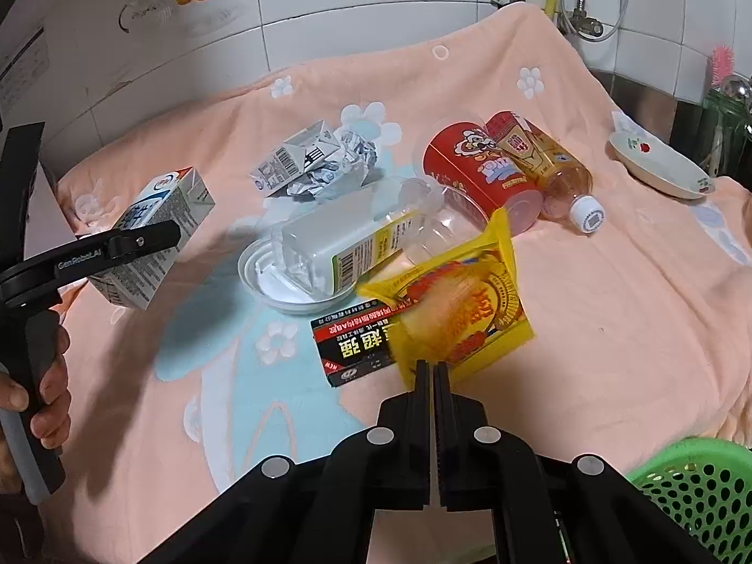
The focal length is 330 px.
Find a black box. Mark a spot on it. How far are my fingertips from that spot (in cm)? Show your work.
Where the fingertips would meet: at (428, 378), depth ≈ 12.9 cm
Black box: at (356, 346), depth ≈ 19.5 cm
Forward = object depth - fingertip depth = 19.5 - 12.9 = 6.6 cm
Right of the fingertips ≈ -4.2 cm
Down from the fingertips ≈ -0.1 cm
Distance = sqrt(forward^2 + right^2 + down^2) = sqrt(6.6^2 + (-4.2)^2 + (-0.1)^2) = 7.8 cm
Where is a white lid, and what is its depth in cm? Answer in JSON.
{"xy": [263, 271], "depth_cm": 23.4}
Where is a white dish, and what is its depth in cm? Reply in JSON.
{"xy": [660, 165], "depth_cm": 41.3}
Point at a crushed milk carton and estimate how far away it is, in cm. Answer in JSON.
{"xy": [291, 165], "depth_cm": 30.8}
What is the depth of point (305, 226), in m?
0.22
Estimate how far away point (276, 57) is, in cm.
36.2
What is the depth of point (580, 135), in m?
0.40
